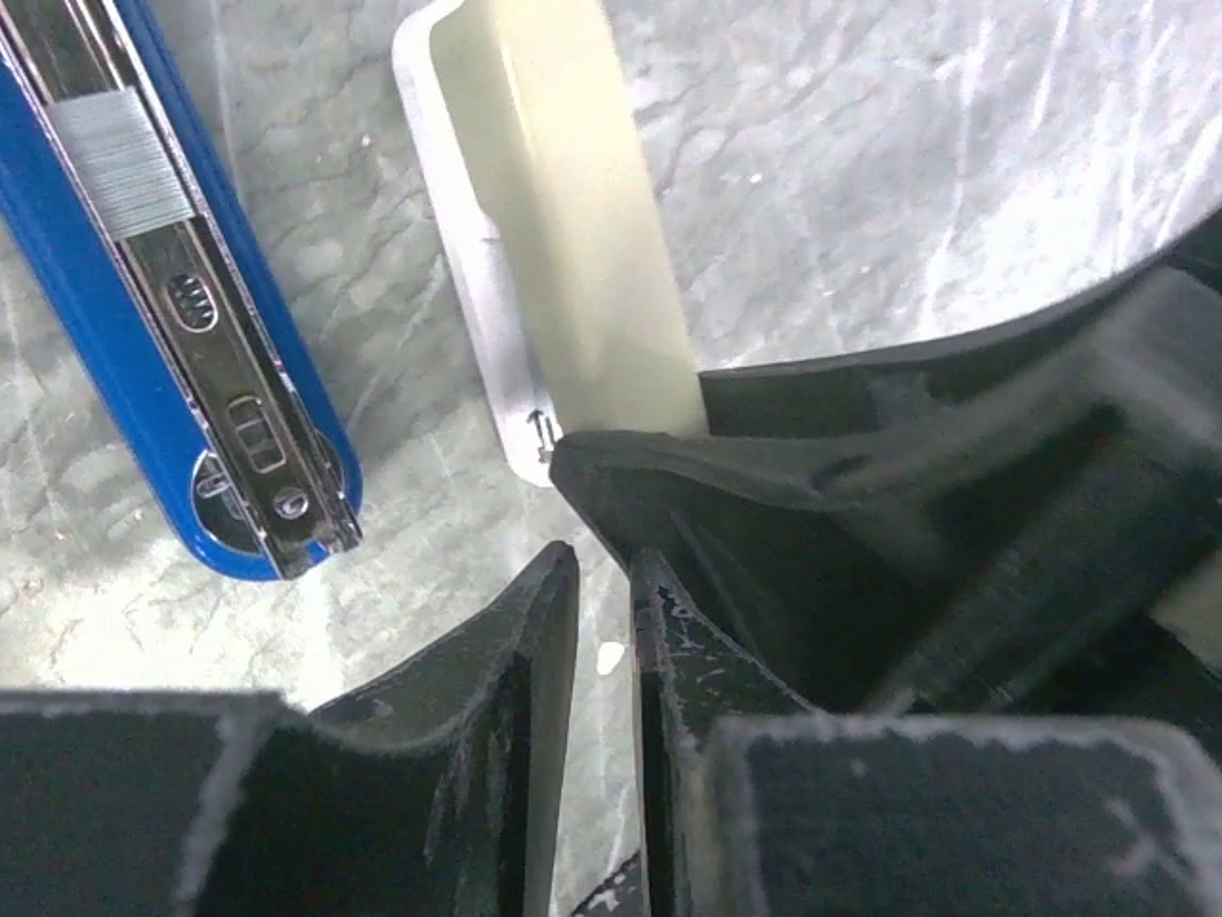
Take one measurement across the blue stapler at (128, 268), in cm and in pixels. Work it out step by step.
Real span ≈ 3.4 cm
Opposite edges: (54, 308), (239, 209)
Span in pixels = √((239 - 54)² + (308 - 209)²) = 210 px
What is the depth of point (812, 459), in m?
0.119
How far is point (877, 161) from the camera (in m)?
0.255
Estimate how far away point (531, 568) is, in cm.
12.5
